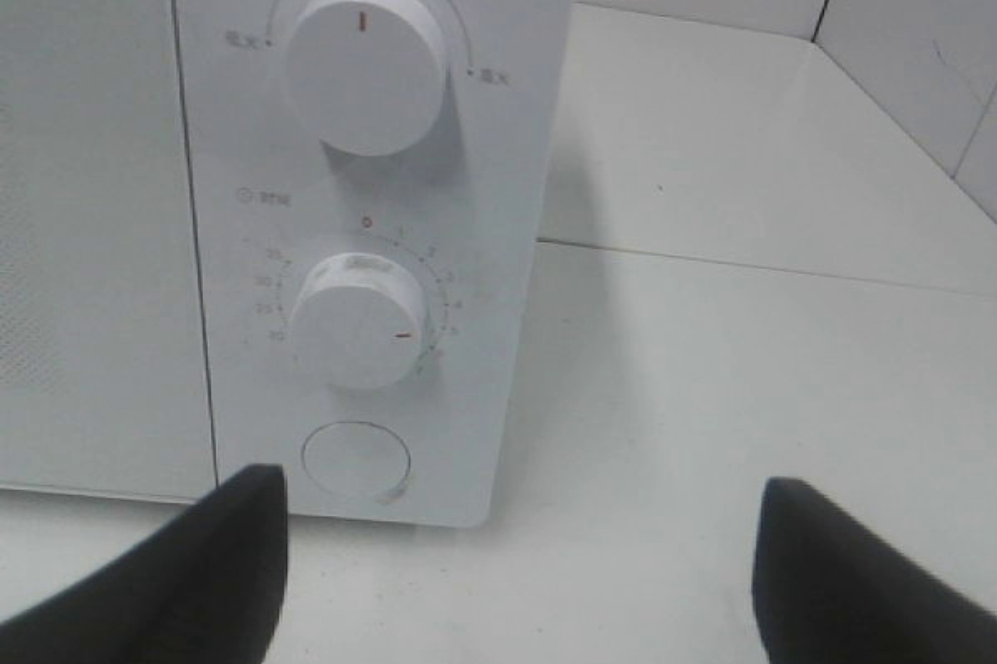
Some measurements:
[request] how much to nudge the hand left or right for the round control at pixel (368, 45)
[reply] left 35 millimeters
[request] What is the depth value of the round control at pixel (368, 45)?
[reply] around 187 millimeters
